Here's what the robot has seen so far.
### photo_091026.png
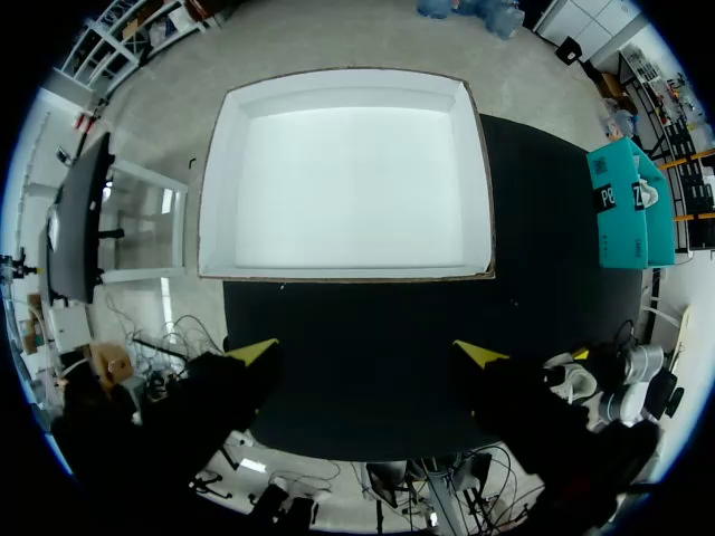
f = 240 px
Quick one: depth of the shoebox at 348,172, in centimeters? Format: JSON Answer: {"result_cm": 35.1}
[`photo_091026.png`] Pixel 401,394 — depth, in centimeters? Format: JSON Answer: {"result_cm": 35.9}
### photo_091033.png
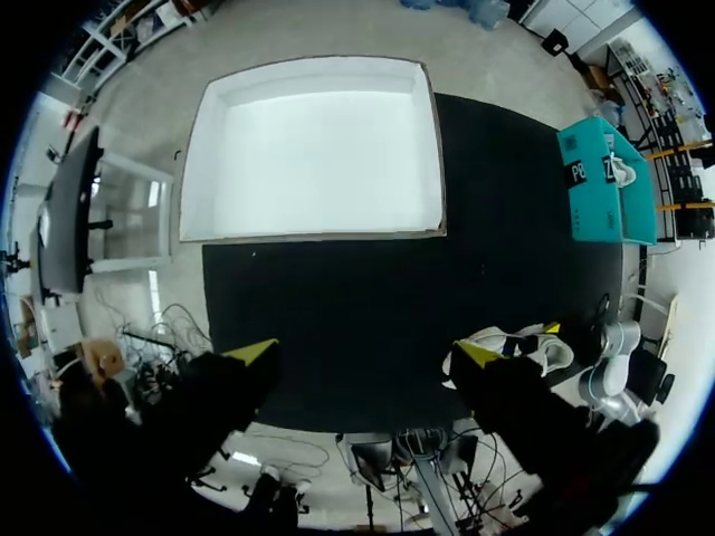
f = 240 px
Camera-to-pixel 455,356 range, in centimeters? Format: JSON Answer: {"result_cm": 9.3}
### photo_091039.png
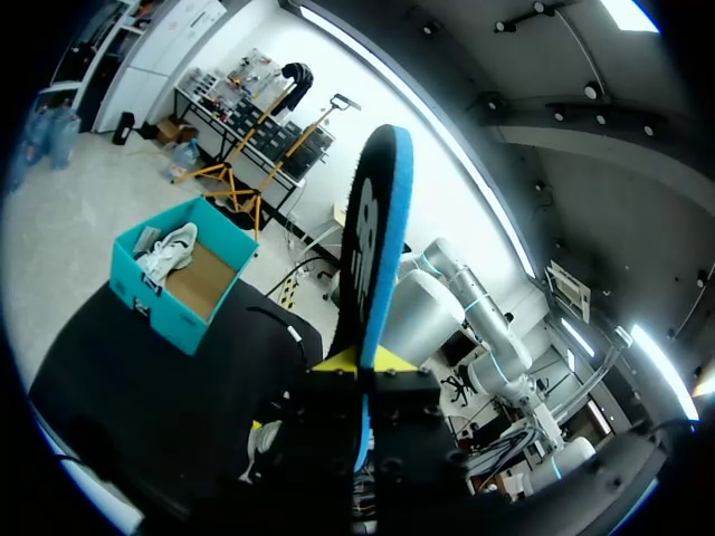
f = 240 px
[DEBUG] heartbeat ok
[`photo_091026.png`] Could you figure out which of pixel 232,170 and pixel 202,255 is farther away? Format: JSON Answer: {"result": "pixel 232,170"}
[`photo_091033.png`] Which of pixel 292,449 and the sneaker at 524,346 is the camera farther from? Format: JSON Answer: {"result": "pixel 292,449"}
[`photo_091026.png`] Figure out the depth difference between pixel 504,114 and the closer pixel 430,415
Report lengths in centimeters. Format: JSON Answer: {"result_cm": 72.1}
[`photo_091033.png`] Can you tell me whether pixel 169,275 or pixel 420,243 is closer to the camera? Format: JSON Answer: {"result": "pixel 420,243"}
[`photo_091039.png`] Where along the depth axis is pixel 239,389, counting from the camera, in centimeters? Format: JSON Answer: {"result_cm": 46.4}
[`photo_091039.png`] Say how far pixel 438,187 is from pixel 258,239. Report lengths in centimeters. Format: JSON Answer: {"result_cm": 270.8}
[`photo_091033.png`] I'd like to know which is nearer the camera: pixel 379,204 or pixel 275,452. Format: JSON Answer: {"result": "pixel 379,204"}
